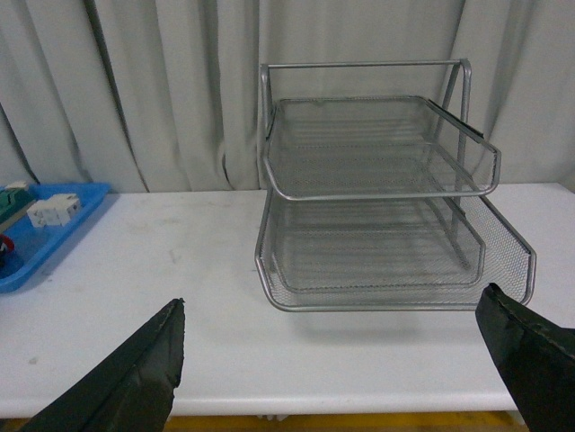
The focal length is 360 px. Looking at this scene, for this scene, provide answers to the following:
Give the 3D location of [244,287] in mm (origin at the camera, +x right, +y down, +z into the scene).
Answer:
(-61, 95, 508)

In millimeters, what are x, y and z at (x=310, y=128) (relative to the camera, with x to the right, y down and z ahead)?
(46, -189, 736)

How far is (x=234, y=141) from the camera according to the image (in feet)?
2.243

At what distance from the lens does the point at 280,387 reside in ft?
1.223

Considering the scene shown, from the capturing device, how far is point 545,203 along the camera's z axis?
68.1 centimetres

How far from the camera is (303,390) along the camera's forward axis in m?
0.369

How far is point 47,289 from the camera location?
51.8 centimetres

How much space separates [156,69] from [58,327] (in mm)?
445

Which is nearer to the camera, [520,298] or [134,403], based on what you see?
[134,403]

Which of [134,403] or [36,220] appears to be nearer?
[134,403]

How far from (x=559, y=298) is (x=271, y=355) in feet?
1.258

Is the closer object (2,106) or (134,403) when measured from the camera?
(134,403)

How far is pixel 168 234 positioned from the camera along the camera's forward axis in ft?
2.078

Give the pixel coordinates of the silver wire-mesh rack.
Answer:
(377, 180)

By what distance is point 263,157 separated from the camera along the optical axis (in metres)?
0.419

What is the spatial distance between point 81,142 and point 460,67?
719 mm

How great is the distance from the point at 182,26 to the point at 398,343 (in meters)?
0.564

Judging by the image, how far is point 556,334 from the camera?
2.99 inches
